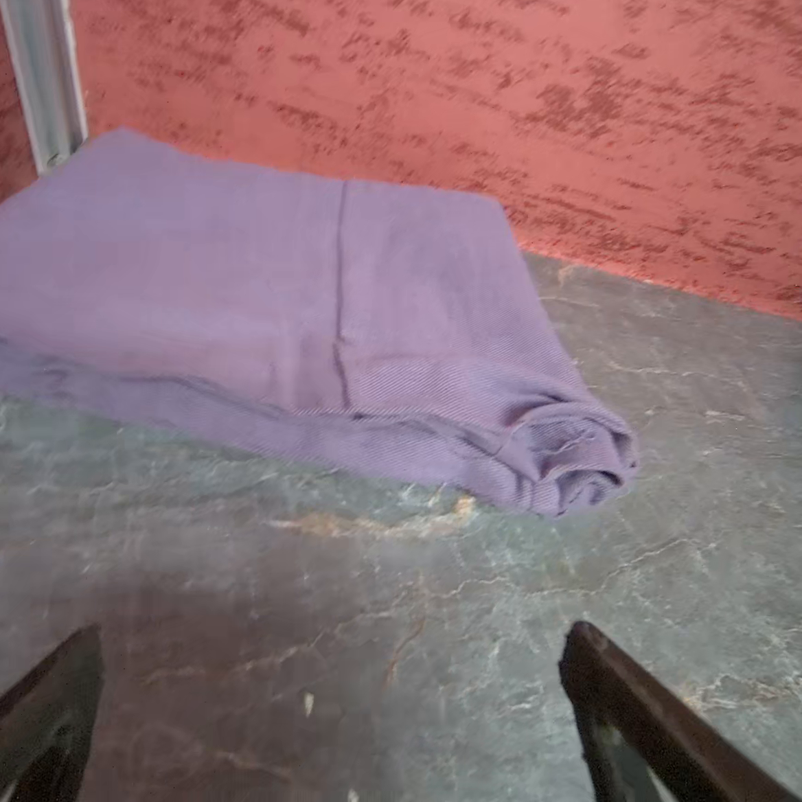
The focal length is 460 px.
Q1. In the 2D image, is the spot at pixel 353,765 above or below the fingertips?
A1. Below.

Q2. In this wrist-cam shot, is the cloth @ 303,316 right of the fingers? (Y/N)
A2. N.

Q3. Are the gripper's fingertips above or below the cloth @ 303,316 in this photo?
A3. Below.

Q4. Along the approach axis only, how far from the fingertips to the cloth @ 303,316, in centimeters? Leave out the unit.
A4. 19.8

